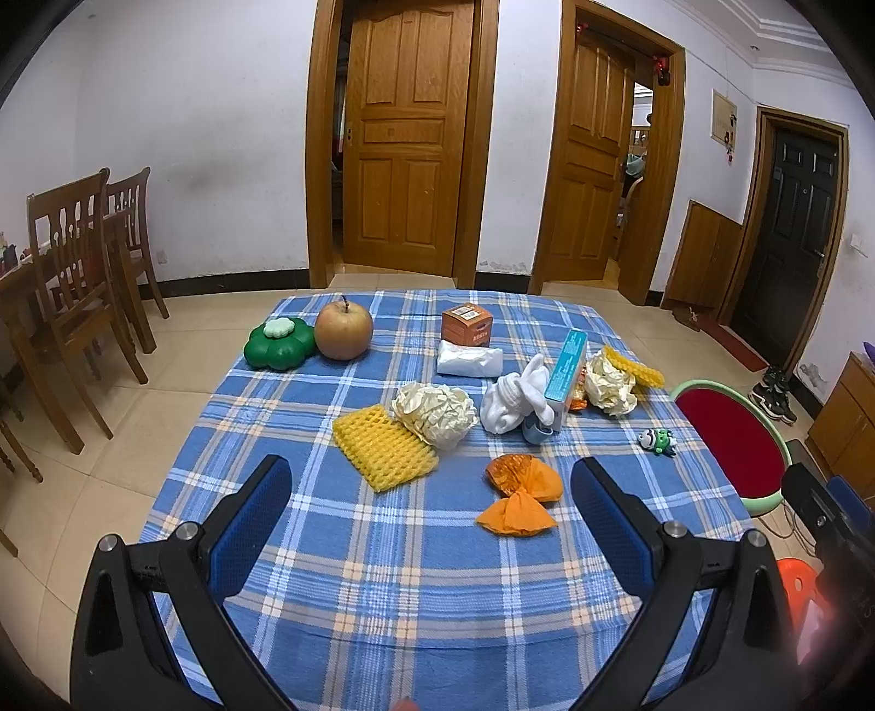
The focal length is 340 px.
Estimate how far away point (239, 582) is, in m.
0.061
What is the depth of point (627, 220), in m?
2.481
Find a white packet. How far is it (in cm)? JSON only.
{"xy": [469, 361], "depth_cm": 35.9}
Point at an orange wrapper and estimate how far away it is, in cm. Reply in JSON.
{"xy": [523, 495], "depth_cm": 22.5}
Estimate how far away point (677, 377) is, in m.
1.386
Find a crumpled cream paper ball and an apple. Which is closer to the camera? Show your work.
Crumpled cream paper ball: at (435, 413), depth ≈ 25.7 cm
Apple: at (343, 331), depth ≈ 34.9 cm
Depths: 25.7 < 34.9
Answer: crumpled cream paper ball
